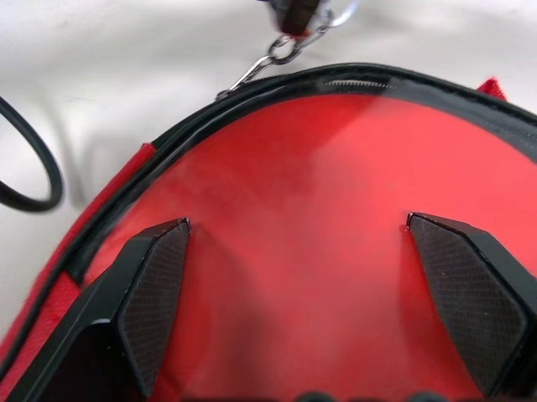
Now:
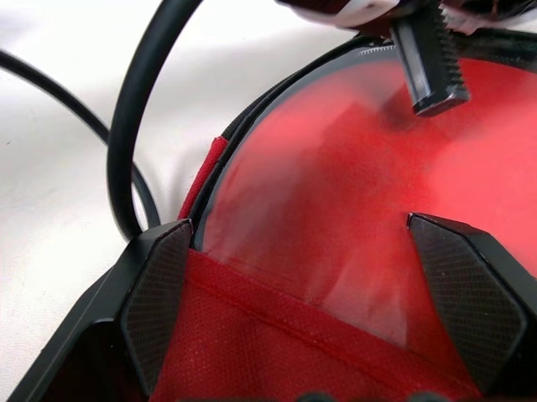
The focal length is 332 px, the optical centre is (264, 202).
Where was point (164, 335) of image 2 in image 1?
on the gripper
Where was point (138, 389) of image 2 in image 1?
on the gripper
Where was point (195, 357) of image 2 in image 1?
moved
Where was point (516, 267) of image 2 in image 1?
on the gripper
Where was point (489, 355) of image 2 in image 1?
on the gripper
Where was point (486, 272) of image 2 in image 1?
on the gripper
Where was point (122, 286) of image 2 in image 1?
on the gripper
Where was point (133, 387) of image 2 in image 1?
on the gripper
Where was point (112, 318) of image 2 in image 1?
on the gripper
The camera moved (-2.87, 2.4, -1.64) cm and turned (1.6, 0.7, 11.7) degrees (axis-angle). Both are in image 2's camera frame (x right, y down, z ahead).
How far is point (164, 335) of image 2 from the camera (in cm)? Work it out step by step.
In image 1: it moves with the camera, so can't triangulate
Depth ≈ 7.7 cm
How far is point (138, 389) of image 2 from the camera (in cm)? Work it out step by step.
In image 1: it moves with the camera, so can't triangulate
Depth ≈ 6.5 cm
